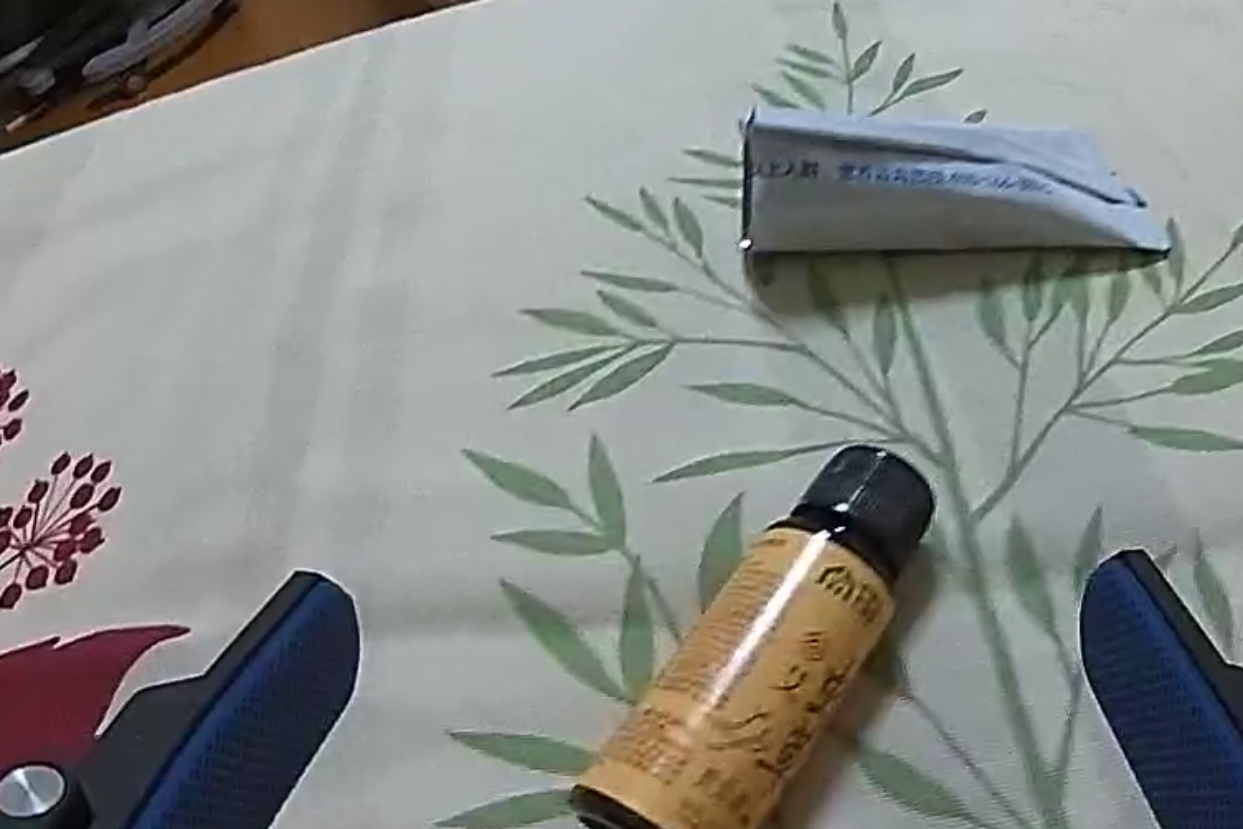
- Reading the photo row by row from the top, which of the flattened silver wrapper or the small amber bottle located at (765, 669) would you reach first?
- The flattened silver wrapper
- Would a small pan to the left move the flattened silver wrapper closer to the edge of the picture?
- Yes
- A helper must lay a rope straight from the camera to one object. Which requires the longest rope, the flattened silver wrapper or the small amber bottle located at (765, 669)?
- The flattened silver wrapper
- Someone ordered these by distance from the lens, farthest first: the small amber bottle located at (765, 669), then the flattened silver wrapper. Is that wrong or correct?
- Wrong
